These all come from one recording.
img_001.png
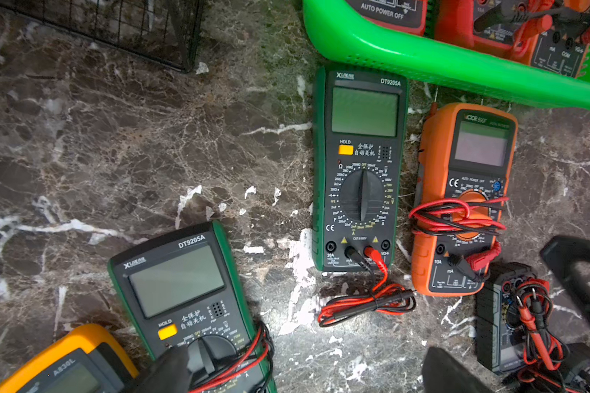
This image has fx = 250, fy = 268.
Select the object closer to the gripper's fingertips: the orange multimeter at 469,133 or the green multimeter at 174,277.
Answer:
the green multimeter
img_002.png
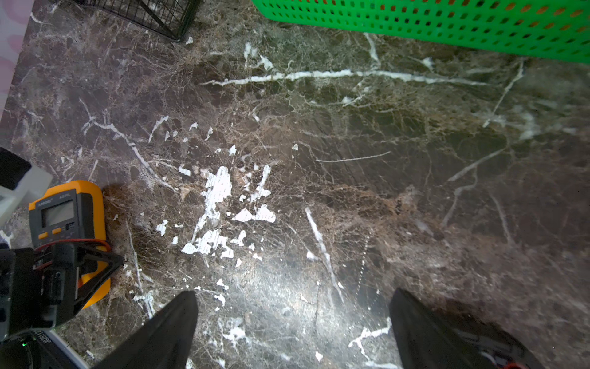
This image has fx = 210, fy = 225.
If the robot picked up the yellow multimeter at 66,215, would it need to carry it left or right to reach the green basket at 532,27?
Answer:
right
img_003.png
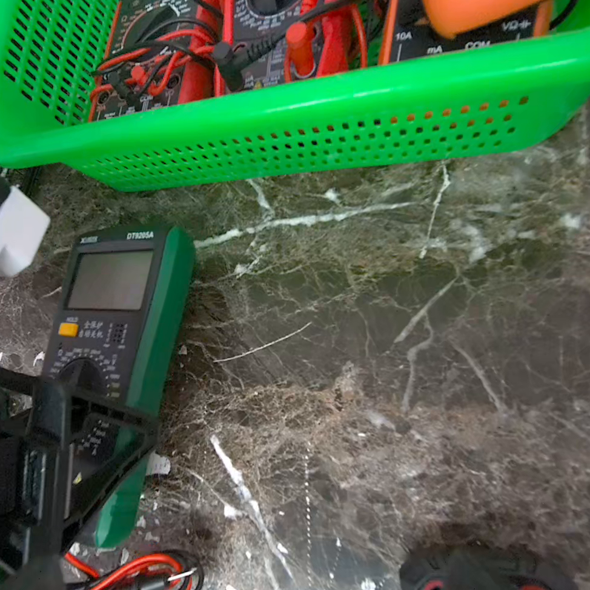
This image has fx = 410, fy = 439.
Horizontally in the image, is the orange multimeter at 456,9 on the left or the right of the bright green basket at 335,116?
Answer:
right
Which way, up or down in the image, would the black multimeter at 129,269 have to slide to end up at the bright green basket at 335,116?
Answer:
up
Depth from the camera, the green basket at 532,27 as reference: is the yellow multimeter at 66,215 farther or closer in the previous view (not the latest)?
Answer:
farther
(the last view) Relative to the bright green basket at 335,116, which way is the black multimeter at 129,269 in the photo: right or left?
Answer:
left
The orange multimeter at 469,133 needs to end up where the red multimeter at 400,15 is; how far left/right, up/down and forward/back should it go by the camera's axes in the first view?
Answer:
left: 0.075 m, up: 0.075 m, back: 0.033 m
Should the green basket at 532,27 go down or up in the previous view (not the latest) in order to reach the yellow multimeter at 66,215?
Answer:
down
